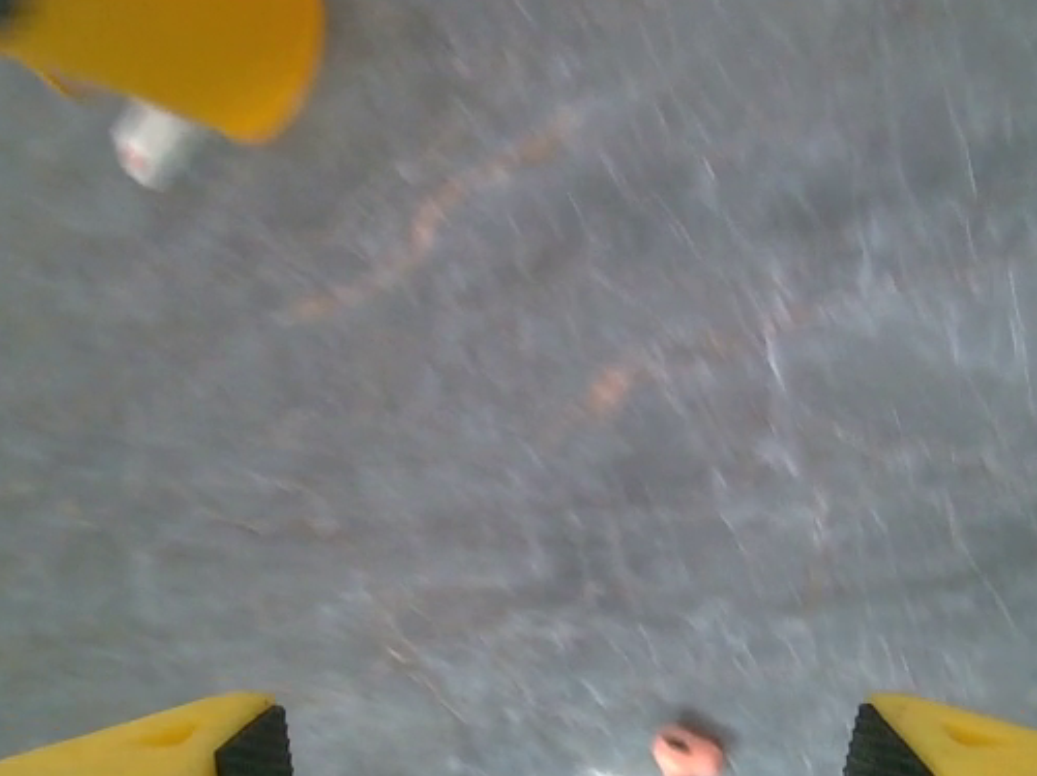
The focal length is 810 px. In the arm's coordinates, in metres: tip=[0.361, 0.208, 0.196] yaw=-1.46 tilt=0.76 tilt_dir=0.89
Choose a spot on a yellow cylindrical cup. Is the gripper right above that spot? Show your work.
Yellow cylindrical cup: at (199, 27)
Where the gripper would land: (899, 574)
Offset right in the image ≈ -0.253 m
Offset up in the image ≈ 0.217 m
Image right, in the arm's axes = (cos(yaw), sin(yaw)) = (cos(-1.46), sin(-1.46)) = (0.111, -0.994)
Image up, in the arm's axes = (-sin(yaw), cos(yaw)) = (0.994, 0.111)
Move = offset right × image right + offset up × image up = -0.253 × (0.111, -0.994) + 0.217 × (0.994, 0.111) = (0.188, 0.276) m
Target = tip + move = (0.361, 0.208) + (0.188, 0.276) = (0.549, 0.484) m
Length of the move = √(0.188² + 0.276²) = 0.334 m
Lined up (within 0.02 m)? 0.334 ≥ 0.02, so no
